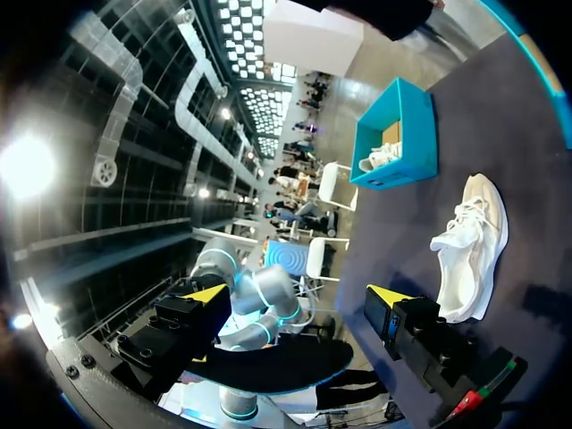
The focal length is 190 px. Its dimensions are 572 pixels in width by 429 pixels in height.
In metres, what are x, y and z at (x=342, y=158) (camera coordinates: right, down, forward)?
(0.934, -1.295, 3.764)

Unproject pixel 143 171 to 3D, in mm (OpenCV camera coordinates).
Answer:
(-4203, -1318, 3685)

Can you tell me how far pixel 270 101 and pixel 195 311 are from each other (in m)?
8.31

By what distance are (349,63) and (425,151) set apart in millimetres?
5765

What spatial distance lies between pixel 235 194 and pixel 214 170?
4.626 ft

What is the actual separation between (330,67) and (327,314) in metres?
6.58

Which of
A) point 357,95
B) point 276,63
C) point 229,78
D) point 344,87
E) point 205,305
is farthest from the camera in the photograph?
point 229,78

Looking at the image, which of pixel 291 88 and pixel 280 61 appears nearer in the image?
pixel 280 61

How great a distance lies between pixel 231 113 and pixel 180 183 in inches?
147.41

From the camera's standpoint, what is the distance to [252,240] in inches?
243.75

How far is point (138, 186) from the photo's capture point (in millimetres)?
3681

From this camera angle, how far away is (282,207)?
13.579ft

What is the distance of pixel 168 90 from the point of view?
3295mm

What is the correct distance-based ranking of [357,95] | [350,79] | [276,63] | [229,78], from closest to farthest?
1. [357,95]
2. [350,79]
3. [276,63]
4. [229,78]

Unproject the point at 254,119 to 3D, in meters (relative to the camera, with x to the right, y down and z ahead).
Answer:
(-1.891, -4.285, 7.058)

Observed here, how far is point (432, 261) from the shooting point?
38.7 centimetres

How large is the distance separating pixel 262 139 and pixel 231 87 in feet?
9.64

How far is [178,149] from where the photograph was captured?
4.95 meters

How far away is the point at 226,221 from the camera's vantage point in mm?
7261

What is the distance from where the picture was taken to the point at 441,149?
387 mm

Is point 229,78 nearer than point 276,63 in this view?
No

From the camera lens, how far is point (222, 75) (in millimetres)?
5174

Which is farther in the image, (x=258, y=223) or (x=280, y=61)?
(x=258, y=223)
